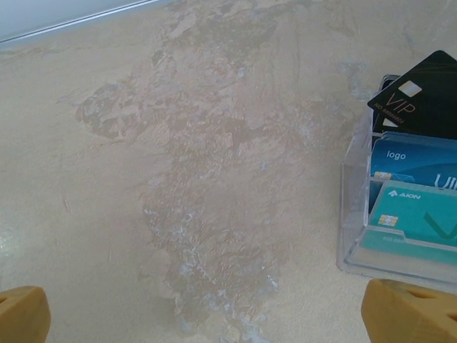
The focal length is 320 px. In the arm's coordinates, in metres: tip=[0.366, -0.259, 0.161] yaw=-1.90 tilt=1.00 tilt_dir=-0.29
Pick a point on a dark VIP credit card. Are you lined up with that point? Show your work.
Dark VIP credit card: pixel (423, 101)
Where the gripper would land if lowered vertically: (213, 340)
Gap right in the picture ≈ 0.138 m
Gap up in the picture ≈ 0.128 m
Picture right, in the arm's axes = (cos(yaw), sin(yaw)) = (cos(-1.90), sin(-1.90)) = (-0.323, -0.946)
Picture up, in the arm's axes = (-sin(yaw), cos(yaw)) = (0.946, -0.323)
Move = gap right × picture right + gap up × picture up = 0.138 × (-0.323, -0.946) + 0.128 × (0.946, -0.323) = (0.077, -0.172) m
New position = tip + move = (0.366, -0.259) + (0.077, -0.172) = (0.443, -0.431) m
Length of the move = √(0.077² + (-0.172)²) = 0.188 m
Lined up (within 0.02 m)? 0.188 ≥ 0.02, so no
